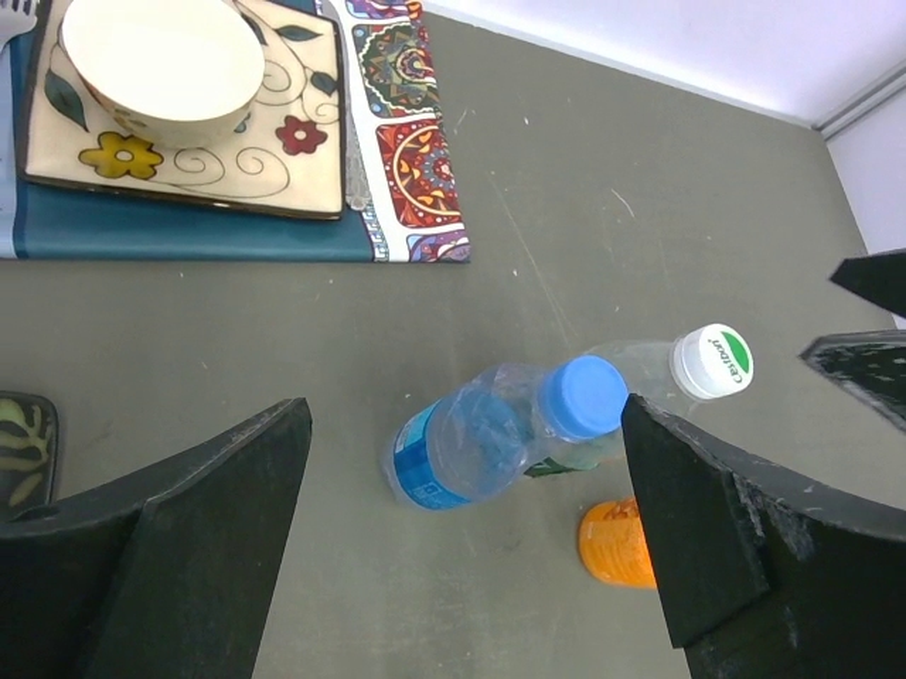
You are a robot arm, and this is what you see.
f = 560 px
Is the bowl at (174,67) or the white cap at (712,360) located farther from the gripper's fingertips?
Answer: bowl
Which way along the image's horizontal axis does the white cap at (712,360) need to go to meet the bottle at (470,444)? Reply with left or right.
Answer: left
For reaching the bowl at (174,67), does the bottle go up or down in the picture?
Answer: up
